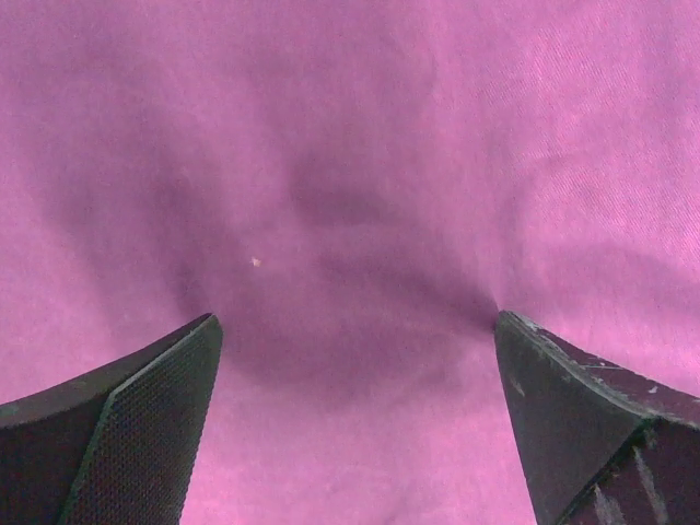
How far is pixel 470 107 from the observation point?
140 millimetres

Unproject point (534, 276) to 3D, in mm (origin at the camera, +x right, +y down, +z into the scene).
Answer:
(60, 4, 154)

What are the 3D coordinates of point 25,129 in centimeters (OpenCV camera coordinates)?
(-9.9, -4.0, 14.4)

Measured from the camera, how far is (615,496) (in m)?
0.079

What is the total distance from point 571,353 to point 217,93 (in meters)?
0.119

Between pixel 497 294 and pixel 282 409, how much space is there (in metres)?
0.084

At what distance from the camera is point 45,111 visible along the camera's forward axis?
0.142 m

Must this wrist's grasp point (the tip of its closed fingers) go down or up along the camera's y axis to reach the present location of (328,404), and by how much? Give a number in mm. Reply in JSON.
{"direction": "down", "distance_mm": 31}

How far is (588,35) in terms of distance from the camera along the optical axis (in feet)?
0.439

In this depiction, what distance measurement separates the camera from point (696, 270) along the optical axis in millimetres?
152

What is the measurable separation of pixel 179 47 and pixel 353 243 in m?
0.077

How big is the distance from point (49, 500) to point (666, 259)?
171 millimetres

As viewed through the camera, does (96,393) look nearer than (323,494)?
Yes

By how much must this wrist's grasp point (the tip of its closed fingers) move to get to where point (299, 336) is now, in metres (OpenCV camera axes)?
(-0.018, 0.006, 0.011)

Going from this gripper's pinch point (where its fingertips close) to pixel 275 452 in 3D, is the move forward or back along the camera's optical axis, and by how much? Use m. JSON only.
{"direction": "forward", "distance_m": 0.023}

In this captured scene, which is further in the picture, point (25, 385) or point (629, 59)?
point (25, 385)

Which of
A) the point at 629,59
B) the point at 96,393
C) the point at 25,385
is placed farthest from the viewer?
the point at 25,385

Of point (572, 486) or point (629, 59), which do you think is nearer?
point (572, 486)

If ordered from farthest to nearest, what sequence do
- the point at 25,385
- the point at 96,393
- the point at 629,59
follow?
the point at 25,385
the point at 629,59
the point at 96,393

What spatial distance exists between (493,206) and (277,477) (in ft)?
0.407

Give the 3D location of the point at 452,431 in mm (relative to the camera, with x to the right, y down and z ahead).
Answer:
(36, 61, 169)

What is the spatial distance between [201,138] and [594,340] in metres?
0.144

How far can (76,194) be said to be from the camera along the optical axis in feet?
0.488

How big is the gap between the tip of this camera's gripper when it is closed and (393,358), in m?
0.023

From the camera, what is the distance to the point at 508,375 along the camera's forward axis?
0.446ft

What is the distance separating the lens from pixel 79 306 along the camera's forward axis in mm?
158

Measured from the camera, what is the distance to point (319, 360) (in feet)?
0.534
